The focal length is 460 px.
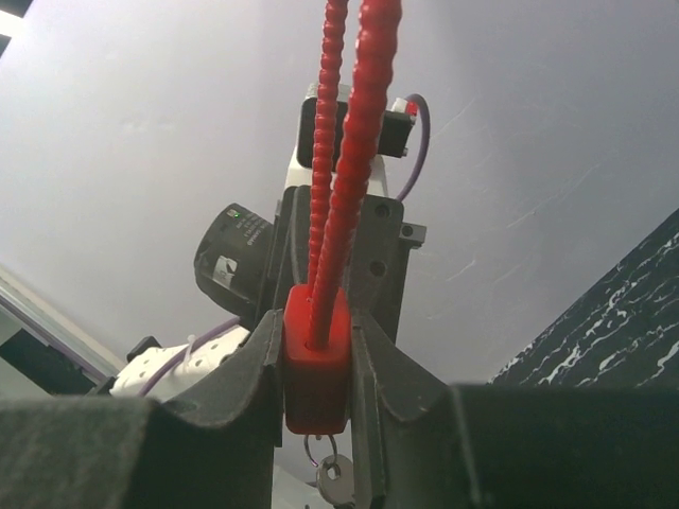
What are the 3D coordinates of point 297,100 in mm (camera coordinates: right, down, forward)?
(-65, -237, 709)

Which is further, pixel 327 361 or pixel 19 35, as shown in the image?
pixel 19 35

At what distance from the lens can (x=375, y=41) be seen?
6.7 cm

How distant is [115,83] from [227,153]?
208 mm

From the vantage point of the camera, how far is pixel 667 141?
2.277ft

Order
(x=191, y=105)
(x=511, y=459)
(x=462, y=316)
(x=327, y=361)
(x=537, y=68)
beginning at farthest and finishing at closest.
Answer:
(x=462, y=316) → (x=191, y=105) → (x=537, y=68) → (x=327, y=361) → (x=511, y=459)

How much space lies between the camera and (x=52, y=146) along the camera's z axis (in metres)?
0.753

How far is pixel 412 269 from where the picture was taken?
77.0 cm

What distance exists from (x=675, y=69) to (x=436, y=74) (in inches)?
13.31

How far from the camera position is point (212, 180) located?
75.0 cm

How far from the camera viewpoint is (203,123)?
0.728m

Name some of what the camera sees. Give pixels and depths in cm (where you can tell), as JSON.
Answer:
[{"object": "red padlock", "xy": [315, 361], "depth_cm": 11.4}, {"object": "small ring", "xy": [307, 450]}]

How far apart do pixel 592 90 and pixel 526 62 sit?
0.106m

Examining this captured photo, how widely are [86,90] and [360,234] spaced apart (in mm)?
705

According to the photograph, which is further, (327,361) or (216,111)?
(216,111)

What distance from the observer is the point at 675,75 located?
2.200 feet

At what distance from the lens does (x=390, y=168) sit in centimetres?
72.7

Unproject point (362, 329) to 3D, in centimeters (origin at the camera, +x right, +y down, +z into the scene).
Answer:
(0.6, 1.9, 11.8)
